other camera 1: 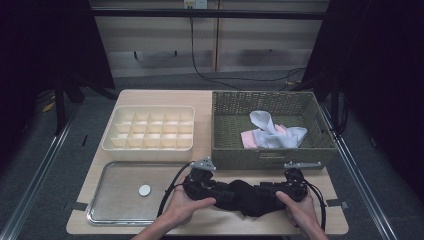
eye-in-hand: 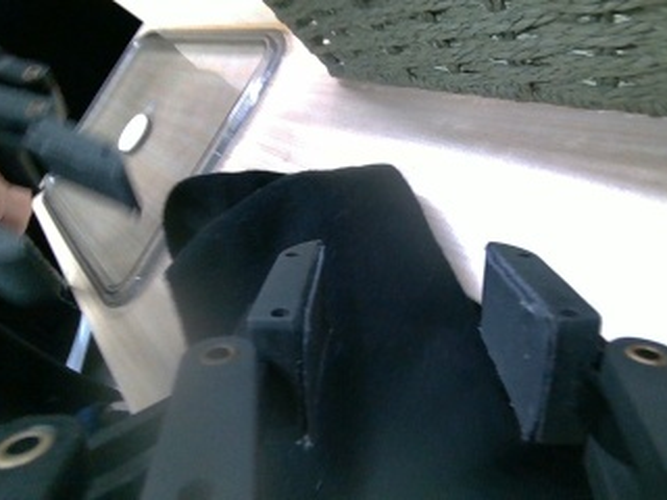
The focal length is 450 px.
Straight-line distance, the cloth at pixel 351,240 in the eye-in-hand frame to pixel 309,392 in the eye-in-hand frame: 8 centimeters.
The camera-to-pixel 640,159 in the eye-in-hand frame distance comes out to 12 centimeters.
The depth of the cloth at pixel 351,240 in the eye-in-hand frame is 15 centimeters.
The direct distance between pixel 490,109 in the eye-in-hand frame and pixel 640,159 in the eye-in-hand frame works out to 6 centimeters.
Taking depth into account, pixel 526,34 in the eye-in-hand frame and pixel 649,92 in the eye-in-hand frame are 4 centimeters apart.
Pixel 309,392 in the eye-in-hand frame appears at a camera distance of 7 centimeters.
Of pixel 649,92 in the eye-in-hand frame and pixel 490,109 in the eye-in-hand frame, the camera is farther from pixel 490,109 in the eye-in-hand frame.
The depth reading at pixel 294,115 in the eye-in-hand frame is 24 centimeters.
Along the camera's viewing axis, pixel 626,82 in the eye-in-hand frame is 12 centimeters out.
